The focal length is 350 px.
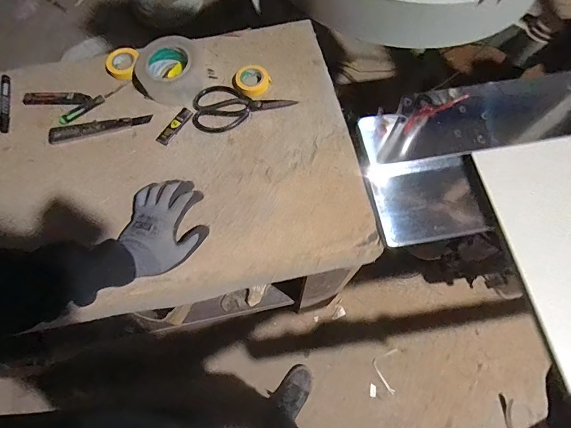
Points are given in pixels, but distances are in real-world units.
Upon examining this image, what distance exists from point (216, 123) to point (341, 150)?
9.14 inches

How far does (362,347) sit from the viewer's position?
1.401 meters

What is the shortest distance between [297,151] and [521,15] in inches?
22.71

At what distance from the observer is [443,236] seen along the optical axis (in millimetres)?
560

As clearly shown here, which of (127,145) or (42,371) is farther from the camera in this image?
(42,371)

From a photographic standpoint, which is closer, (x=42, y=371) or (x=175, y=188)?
(x=175, y=188)

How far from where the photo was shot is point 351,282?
4.785 feet

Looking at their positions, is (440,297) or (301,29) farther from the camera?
(440,297)

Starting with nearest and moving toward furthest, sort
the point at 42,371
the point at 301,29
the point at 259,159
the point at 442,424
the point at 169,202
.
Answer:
the point at 169,202, the point at 259,159, the point at 301,29, the point at 42,371, the point at 442,424

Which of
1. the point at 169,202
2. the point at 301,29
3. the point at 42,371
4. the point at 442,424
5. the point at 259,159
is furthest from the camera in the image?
the point at 442,424

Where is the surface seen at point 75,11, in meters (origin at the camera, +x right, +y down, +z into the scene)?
(-1.128, -1.086, 1.859)

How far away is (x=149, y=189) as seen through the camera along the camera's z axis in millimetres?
566

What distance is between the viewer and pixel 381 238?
0.566 metres

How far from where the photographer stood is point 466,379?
1.358 meters

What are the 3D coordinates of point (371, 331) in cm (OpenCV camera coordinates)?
(35.3, 48.0, 141.6)

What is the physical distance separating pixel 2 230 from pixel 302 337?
1.118 m

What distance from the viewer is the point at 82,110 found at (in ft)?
2.136

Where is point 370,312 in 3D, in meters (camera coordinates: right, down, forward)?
(0.353, 0.407, 1.433)

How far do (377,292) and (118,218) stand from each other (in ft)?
3.752

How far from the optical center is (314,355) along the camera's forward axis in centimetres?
138.6

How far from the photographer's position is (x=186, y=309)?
110.1cm

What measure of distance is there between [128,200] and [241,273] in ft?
0.769

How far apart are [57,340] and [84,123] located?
721mm
